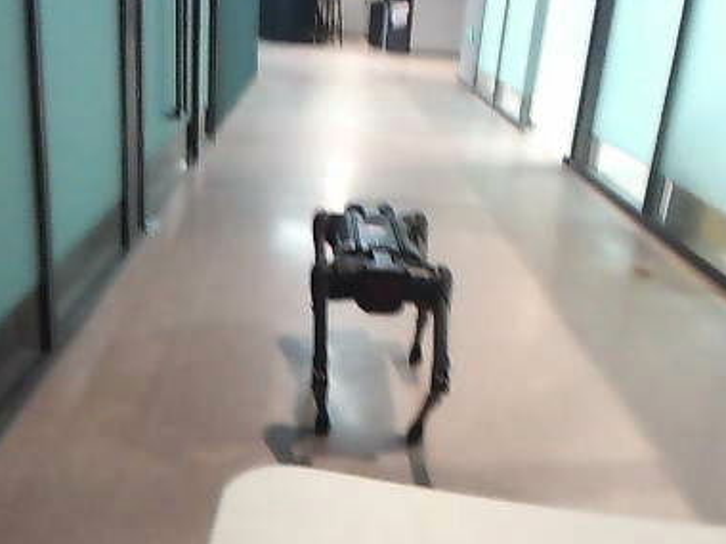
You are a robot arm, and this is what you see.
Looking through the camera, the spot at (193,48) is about 4304 mm away.
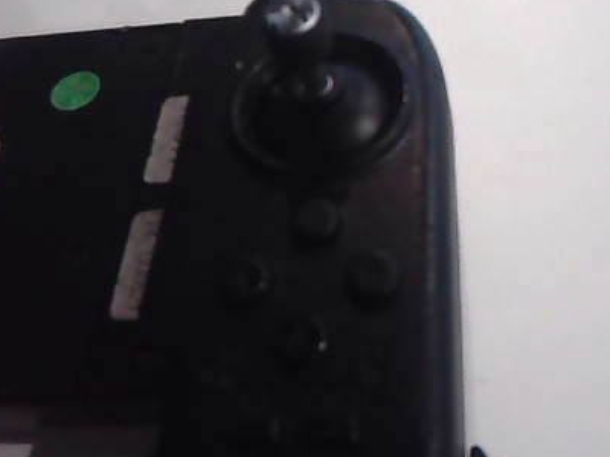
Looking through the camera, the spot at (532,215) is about 139 mm away.
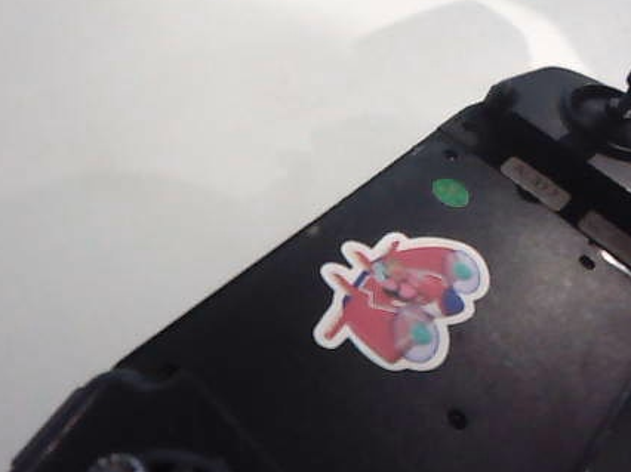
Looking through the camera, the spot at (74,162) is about 182 mm away.
